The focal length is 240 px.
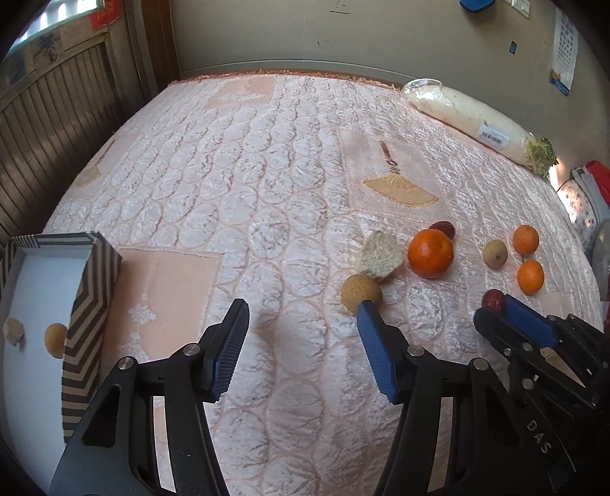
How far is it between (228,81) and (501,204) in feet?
1.623

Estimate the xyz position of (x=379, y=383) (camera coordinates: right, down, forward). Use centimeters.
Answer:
(3.0, 5.1, 7.6)

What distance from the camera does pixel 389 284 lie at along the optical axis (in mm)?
149

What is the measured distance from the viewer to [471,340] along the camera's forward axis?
4.98 inches

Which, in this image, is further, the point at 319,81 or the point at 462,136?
the point at 319,81

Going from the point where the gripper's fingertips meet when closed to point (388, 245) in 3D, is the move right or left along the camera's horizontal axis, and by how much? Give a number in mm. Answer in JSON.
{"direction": "right", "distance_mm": 57}

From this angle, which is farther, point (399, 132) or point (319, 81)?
point (319, 81)

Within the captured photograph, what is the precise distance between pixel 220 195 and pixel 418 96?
0.339 meters

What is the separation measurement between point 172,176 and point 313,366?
0.208m

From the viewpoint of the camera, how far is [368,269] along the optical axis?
0.463ft

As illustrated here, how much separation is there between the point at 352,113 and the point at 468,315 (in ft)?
0.924

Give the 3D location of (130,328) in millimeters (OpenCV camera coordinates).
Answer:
(-116, 53, 121)

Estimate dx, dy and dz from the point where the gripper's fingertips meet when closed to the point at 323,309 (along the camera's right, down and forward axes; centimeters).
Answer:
(1.4, 0.1, 0.9)

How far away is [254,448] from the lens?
9.2 cm

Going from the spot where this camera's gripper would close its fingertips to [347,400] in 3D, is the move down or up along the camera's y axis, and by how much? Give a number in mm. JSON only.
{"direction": "down", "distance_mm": 49}

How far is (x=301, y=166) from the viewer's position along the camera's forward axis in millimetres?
209

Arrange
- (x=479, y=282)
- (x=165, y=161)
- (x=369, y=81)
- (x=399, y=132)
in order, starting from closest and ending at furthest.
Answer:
1. (x=479, y=282)
2. (x=165, y=161)
3. (x=399, y=132)
4. (x=369, y=81)

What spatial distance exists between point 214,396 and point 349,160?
0.222 meters

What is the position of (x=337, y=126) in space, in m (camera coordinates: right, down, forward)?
(0.044, -0.151, 0.258)

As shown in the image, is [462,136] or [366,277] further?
[462,136]

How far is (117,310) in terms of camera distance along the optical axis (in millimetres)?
127

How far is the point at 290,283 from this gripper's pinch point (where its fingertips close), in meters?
0.022

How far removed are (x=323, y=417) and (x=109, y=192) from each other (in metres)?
0.286

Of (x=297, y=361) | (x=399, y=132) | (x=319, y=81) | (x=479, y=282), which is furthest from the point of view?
(x=319, y=81)

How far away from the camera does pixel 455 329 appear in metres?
0.132

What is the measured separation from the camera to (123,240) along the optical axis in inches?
6.22

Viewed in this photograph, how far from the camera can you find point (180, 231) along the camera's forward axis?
165mm
